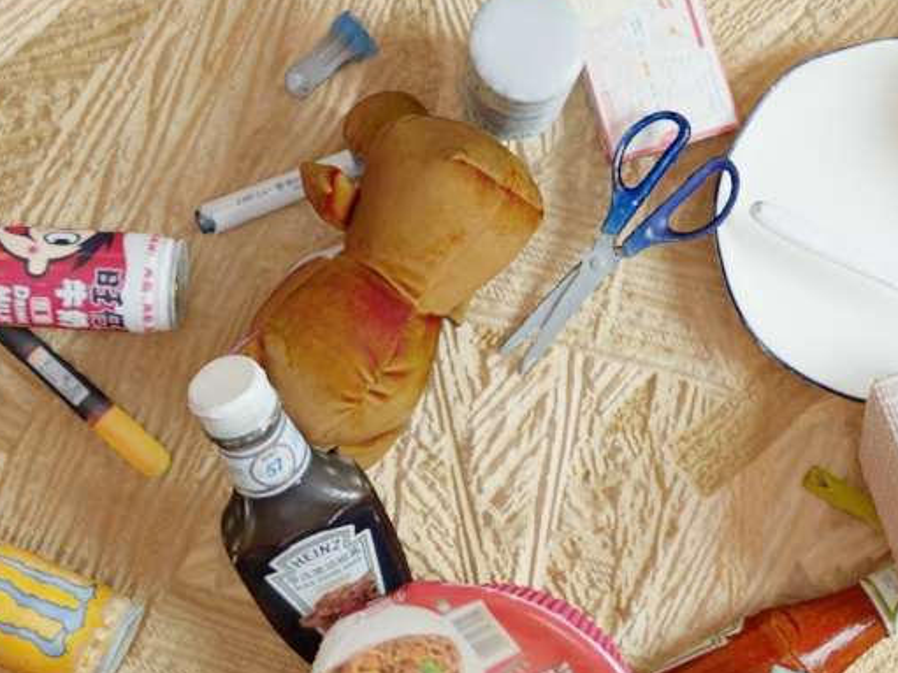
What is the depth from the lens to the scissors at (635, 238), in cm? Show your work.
Opposite edges: (517, 368), (727, 158)
Actual span across the line of sight: about 16.4 cm
Span in the image = sqrt((727 - 517)^2 + (368 - 158)^2) = 297 px
Focal length: about 1610 px
Depth = focal length * actual span / span in the image = 1610 * 16.4 / 297 = 88.9 cm
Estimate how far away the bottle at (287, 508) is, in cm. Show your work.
Opposite edges: (199, 370), (359, 609)
Actual span across the line of sight: about 14.4 cm
Span in the image = sqrt((359 - 199)^2 + (609 - 370)^2) = 288 px
Depth = focal length * actual span / span in the image = 1610 * 14.4 / 288 = 80.5 cm
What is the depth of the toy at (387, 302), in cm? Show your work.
Opposite edges: (500, 141), (303, 436)
Actual span across the line of sight: about 18.5 cm
Span in the image = sqrt((500 - 303)^2 + (436 - 141)^2) = 355 px
Depth = focal length * actual span / span in the image = 1610 * 18.5 / 355 = 83.9 cm
